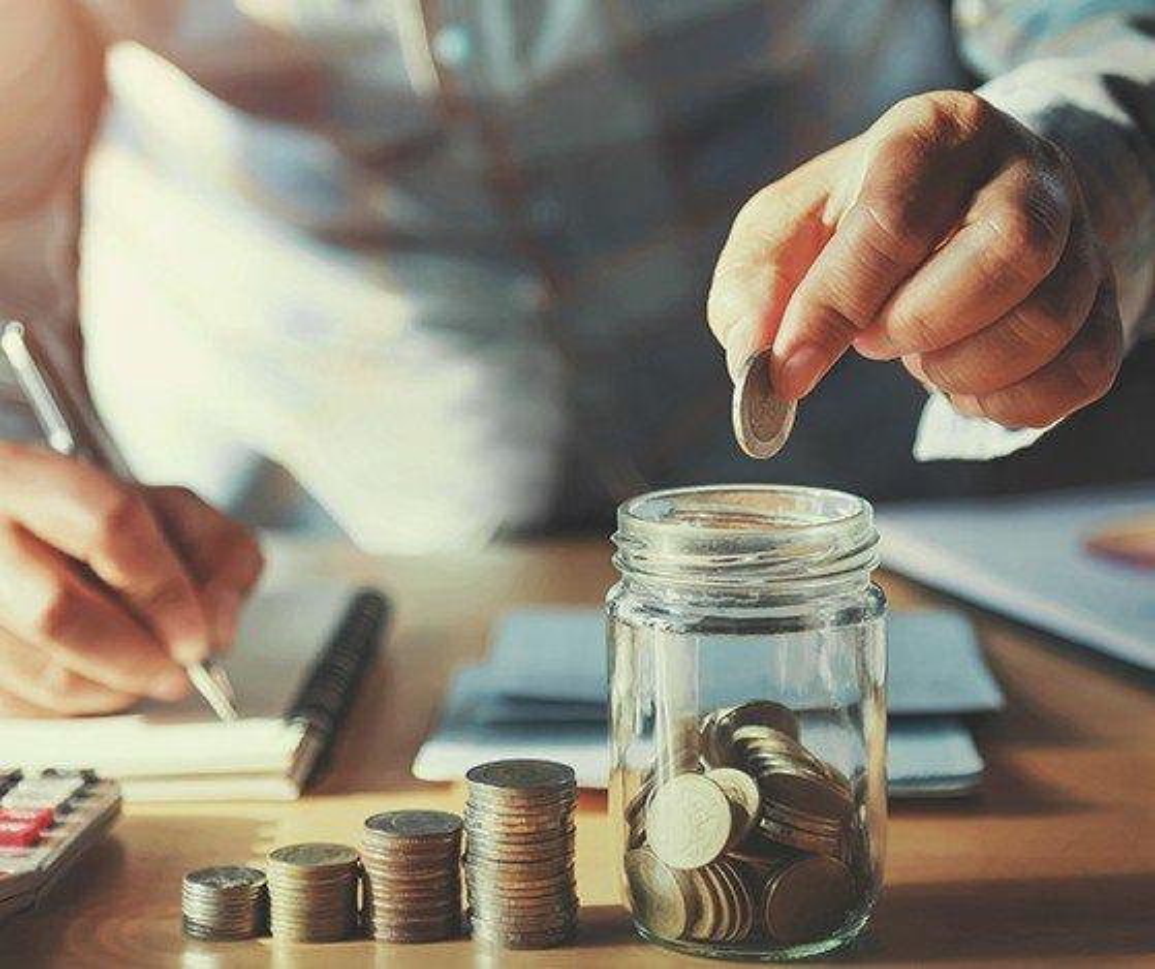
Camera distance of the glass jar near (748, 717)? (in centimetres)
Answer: 67
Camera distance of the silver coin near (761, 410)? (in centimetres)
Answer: 69
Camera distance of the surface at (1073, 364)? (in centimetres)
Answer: 72
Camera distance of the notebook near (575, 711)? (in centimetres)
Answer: 82
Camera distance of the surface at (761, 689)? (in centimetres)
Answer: 68
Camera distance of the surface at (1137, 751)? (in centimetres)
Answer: 81
